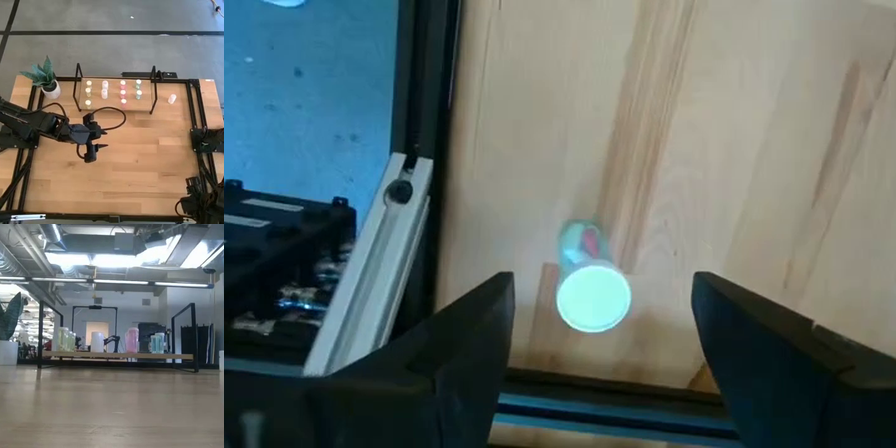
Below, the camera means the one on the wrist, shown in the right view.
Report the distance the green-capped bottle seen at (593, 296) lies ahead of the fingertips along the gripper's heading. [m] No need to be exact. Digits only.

0.03

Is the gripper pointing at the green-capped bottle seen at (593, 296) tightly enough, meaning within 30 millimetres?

yes

